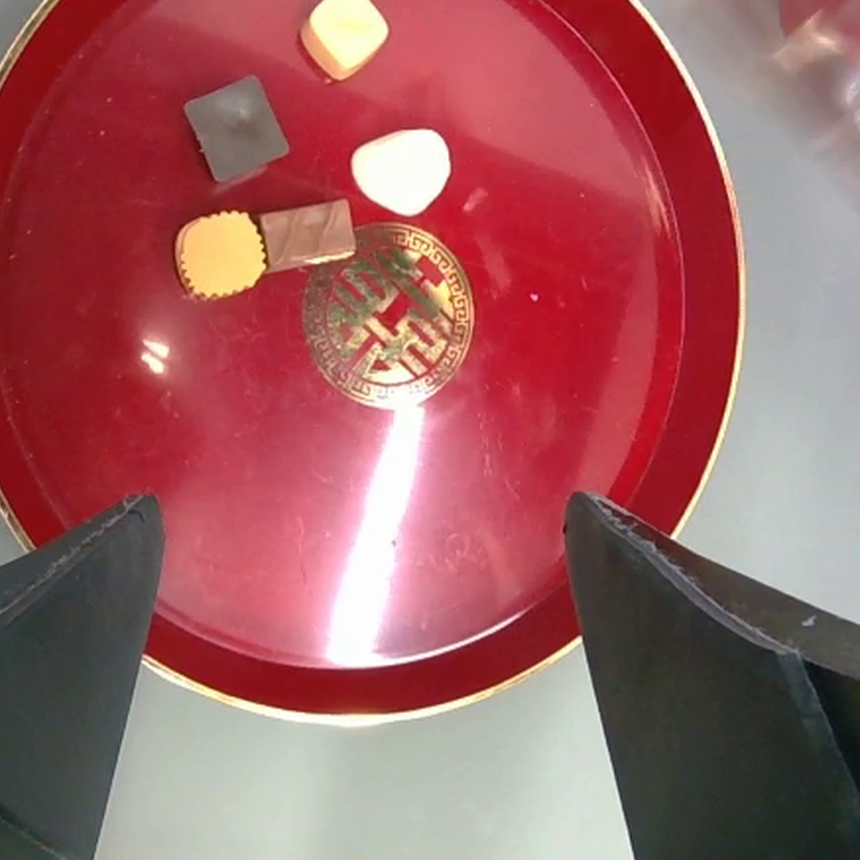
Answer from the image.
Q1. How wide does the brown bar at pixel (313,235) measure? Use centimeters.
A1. 1.9 centimeters

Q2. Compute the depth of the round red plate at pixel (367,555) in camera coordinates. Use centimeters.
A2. 30.1 centimeters

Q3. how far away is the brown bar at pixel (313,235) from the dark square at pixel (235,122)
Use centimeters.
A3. 4.4 centimeters

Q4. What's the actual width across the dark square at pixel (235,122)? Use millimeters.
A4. 26 millimeters

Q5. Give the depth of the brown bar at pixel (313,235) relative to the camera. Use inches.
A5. 10.5 inches

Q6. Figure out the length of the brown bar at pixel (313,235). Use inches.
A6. 1.2 inches

